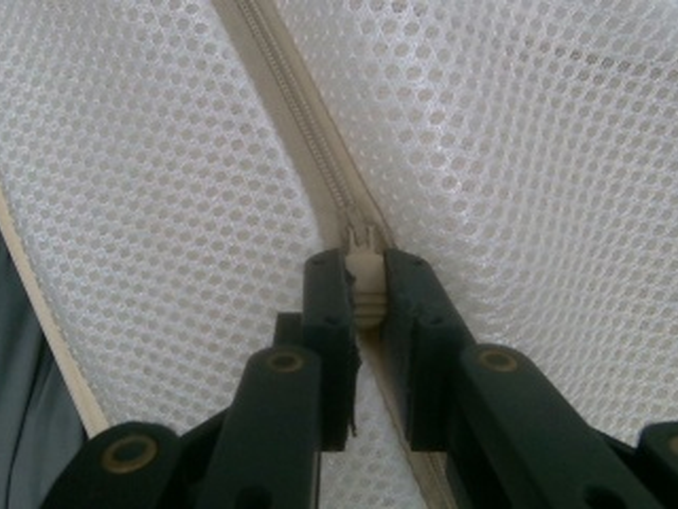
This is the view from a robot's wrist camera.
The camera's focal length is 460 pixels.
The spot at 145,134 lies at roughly 3.9 in from the camera.
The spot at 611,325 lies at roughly 4.6 in from the camera.
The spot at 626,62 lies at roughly 4.1 in from the camera.
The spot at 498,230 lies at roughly 4.0 in from the camera.
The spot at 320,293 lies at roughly 3.2 in from the camera.
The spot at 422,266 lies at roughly 3.6 in from the camera.
